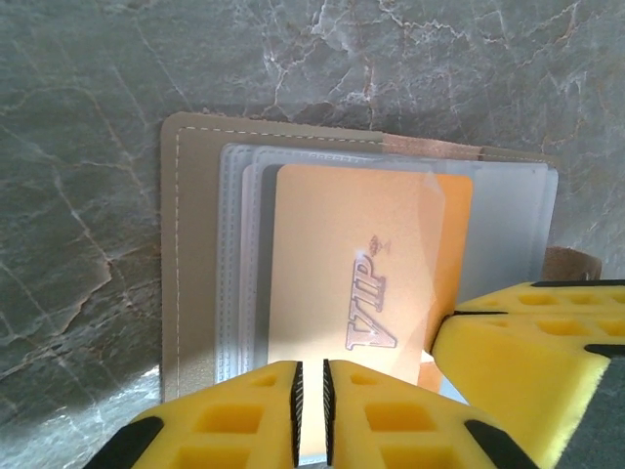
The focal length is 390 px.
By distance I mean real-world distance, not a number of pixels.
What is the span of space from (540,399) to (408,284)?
0.040 meters

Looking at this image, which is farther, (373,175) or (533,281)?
(533,281)

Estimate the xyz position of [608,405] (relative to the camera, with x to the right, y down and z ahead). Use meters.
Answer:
(0.065, 0.037, 0.083)

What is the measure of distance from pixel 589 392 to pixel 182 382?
96 millimetres

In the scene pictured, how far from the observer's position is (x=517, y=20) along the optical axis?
149mm

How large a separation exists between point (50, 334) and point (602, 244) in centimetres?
28.9

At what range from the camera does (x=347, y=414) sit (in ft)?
0.213

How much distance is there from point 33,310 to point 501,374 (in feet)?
0.365

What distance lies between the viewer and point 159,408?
0.067 meters

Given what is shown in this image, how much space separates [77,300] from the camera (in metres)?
0.086

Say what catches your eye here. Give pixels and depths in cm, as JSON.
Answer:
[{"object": "holder", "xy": [190, 254], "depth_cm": 9.6}, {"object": "orange card", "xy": [343, 254], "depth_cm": 9.8}]

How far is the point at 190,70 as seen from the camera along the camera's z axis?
0.292 feet

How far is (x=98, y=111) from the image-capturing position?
8.1 centimetres

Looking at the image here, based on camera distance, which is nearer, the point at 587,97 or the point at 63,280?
the point at 63,280

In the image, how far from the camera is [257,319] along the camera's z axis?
101 mm

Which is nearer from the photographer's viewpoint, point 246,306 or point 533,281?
point 246,306

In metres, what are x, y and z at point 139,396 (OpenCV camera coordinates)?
(-0.043, 0.041, 0.098)

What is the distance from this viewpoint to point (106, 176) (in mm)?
84
